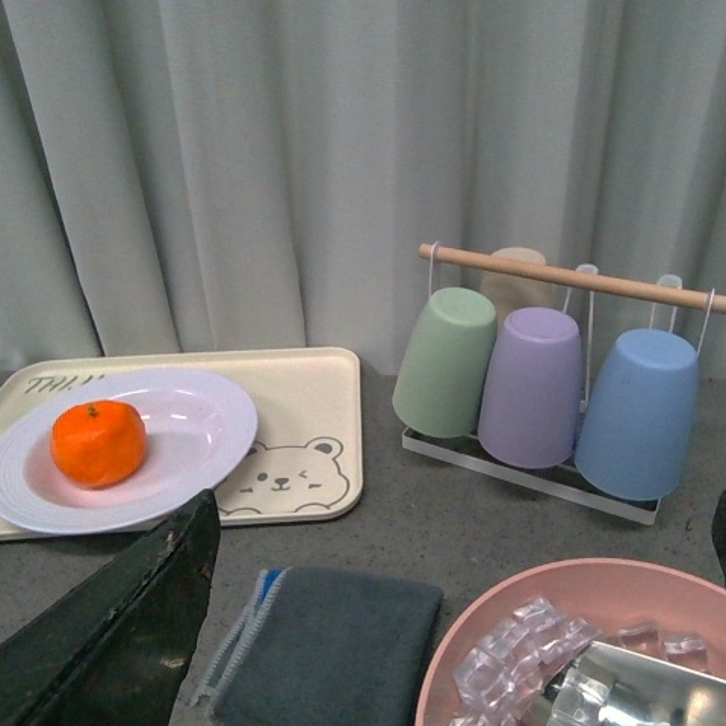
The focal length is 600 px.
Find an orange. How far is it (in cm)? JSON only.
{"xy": [99, 442], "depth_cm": 49.0}
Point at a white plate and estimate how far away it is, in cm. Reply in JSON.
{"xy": [197, 415], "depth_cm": 59.7}
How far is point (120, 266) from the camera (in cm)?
61.7
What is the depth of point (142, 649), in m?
0.076
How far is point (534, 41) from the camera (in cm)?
52.3
